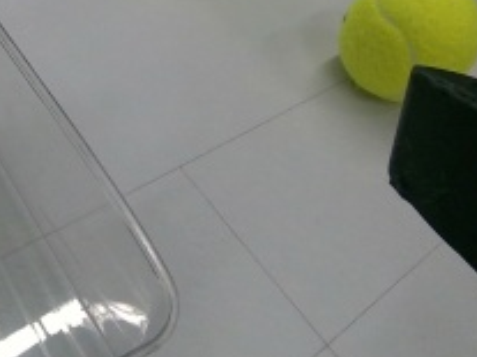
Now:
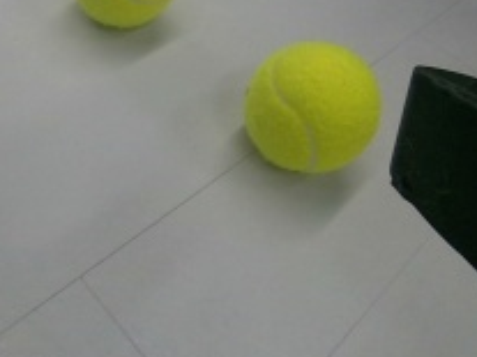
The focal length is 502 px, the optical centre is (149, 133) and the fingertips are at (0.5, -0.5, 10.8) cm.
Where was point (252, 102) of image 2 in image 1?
[351, 25]
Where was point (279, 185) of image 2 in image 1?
[369, 113]
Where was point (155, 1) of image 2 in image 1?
out of view
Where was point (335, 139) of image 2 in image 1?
[437, 59]
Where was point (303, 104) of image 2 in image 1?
[408, 23]
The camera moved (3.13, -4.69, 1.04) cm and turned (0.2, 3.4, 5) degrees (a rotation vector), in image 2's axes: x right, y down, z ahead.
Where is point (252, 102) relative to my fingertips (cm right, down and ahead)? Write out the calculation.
Same point in image 1: (351, 25)
Lens distortion: small
Without the rotation = (351, 25) rotated by (-0.2, -3.4, -5) degrees = (307, 14)
Parallax in y = 14 - 102 = -88 px
Pixels from centre = 14 - 133 = -119 px
Depth = (focal length × move down - pixels from centre × move ahead) / parallax = (502 × (-4.69) - (-119) × 1.04) / (-88) = (-2354.38 - (-123.76)) / (-88) = -2230.62 / (-88) = 25.3 cm
Right of the camera = (x - centre x) × depth / focal length = (252 - 149) × 25.3 / 502 = 5.2 cm
Down from the camera = (y - centre y) × depth / focal length = (102 - 133) × 25.3 / 502 = -1.6 cm
From the fingertips = (right, down, depth) - fingertips = (5.2, -1.6, 25.3) - (0.5, -0.5, 10.8) = (4.7, -1.1, 14.5) cm
Between the fingers? no
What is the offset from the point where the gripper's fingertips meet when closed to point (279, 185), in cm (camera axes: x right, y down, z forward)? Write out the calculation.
Same point in image 1: (369, 113)
Lens distortion: small
Without the rotation = (369, 113) rotated by (-0.2, -3.4, -5) degrees = (332, 98)
Parallax in y = 98 - 185 = -87 px
Pixels from centre = 98 - 133 = -35 px
Depth = (focal length × move down - pixels from centre × move ahead) / parallax = (502 × (-4.69) - (-35) × 1.04) / (-87) = (-2354.38 - (-36.4)) / (-87) = -2317.98 / (-87) = 26.6 cm
Right of the camera = (x - centre x) × depth / focal length = (279 - 149) × 26.6 / 502 = 6.9 cm
Down from the camera = (y - centre y) × depth / focal length = (185 - 133) × 26.6 / 502 = 2.8 cm
From the fingertips = (right, down, depth) - fingertips = (6.9, 2.8, 26.6) - (0.5, -0.5, 10.8) = (6.4, 3.3, 15.8) cm
Between the fingers? no
